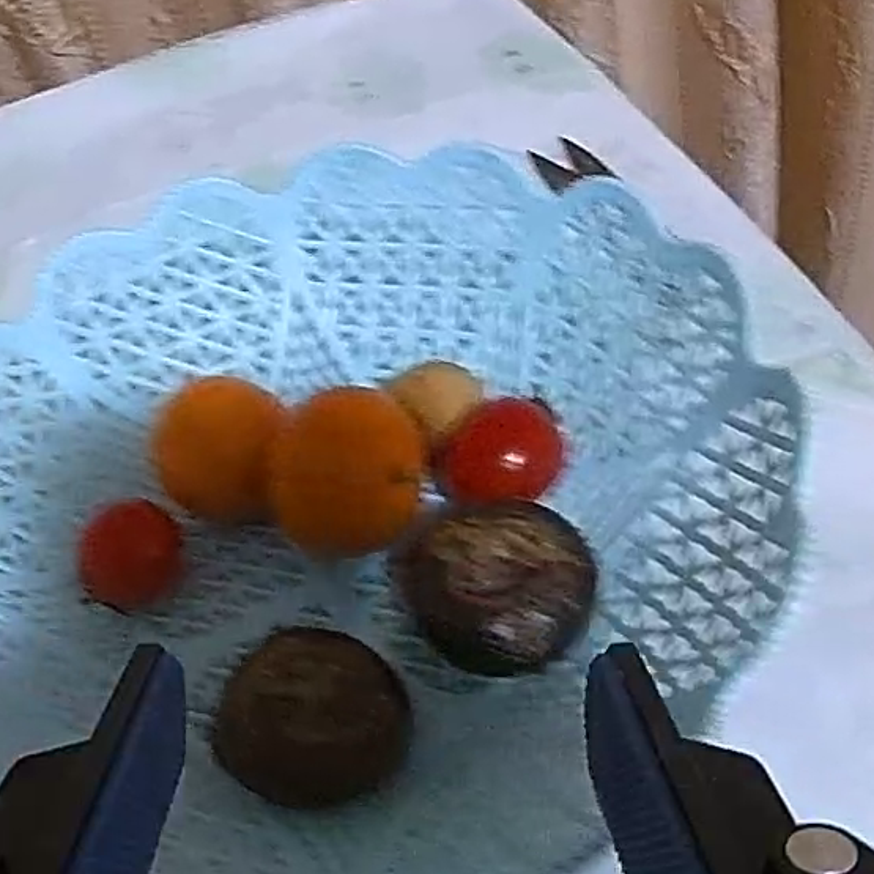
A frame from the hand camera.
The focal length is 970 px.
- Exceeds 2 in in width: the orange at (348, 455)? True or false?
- false
